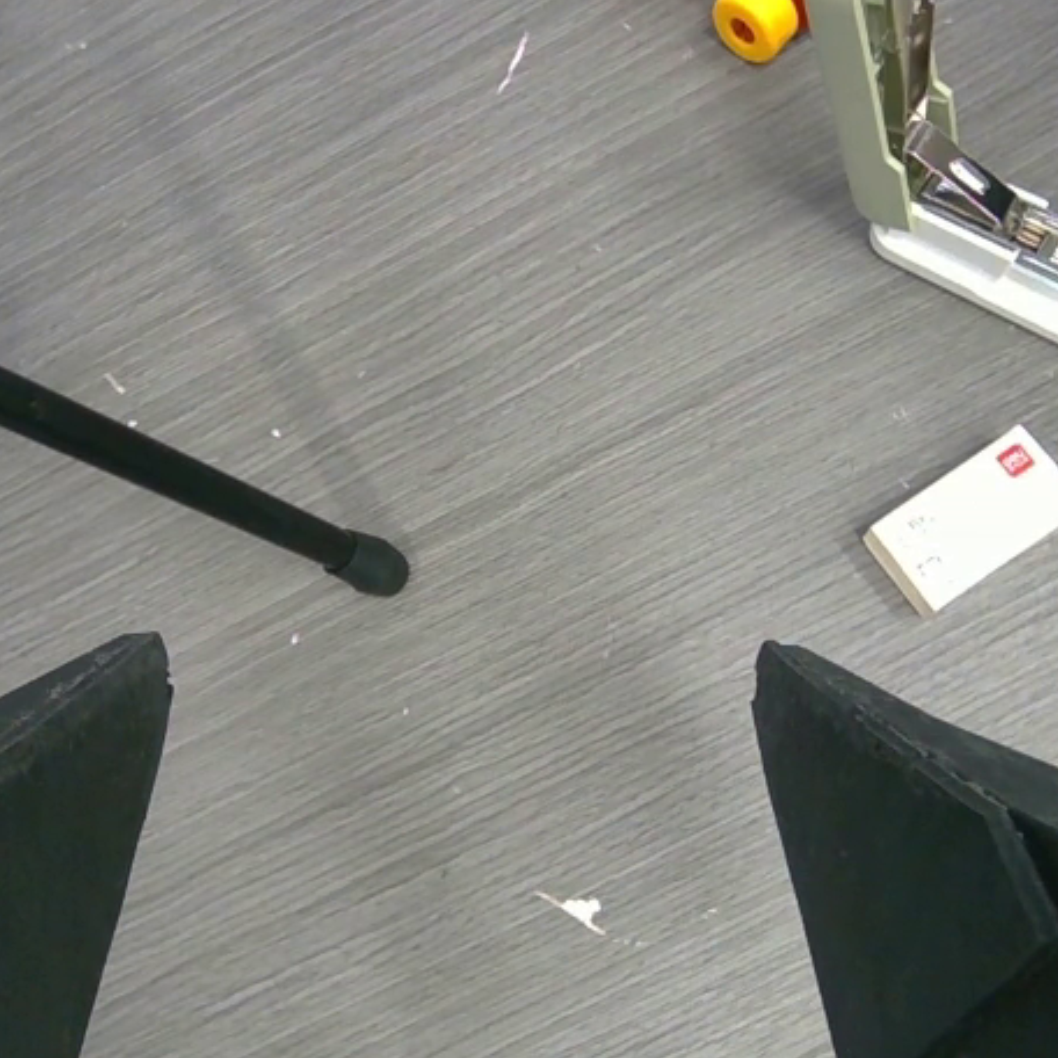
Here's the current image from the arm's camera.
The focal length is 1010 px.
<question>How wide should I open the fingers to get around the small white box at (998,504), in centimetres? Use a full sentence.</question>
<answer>The real width of the small white box at (998,504) is roughly 3.0 cm.</answer>
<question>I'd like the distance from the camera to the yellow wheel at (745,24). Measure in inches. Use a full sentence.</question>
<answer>Relative to the camera, the yellow wheel at (745,24) sits at a depth of 13.2 in.</answer>
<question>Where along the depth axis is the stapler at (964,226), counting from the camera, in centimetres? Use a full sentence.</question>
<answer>Measured from the camera, the stapler at (964,226) is 29.7 cm away.</answer>
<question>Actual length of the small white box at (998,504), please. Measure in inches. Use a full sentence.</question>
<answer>The maximum extent of the small white box at (998,504) is roughly 2.2 in.</answer>
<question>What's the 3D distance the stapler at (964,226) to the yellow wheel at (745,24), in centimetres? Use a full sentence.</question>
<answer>The vector from the stapler at (964,226) to the yellow wheel at (745,24) has a length of 10.3 cm.</answer>
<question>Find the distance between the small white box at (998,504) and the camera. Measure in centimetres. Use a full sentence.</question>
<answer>The small white box at (998,504) appears at a camera distance of 29.3 cm.</answer>
